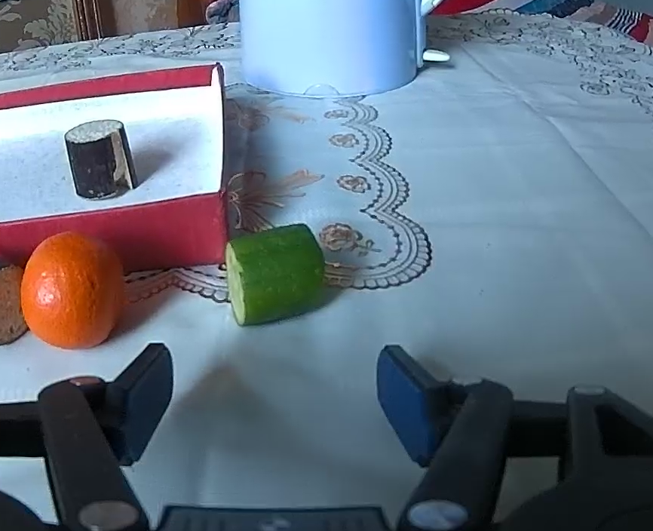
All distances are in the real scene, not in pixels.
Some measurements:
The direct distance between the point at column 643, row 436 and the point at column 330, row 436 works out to 107 millimeters.
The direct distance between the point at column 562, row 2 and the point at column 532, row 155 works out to 1880 millimeters.
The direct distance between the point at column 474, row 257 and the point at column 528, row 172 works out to 98 millimeters.
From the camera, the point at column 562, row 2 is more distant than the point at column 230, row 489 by 1648 millimeters.
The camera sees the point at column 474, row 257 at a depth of 242 millimeters.
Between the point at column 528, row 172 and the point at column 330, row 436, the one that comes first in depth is the point at column 330, row 436.
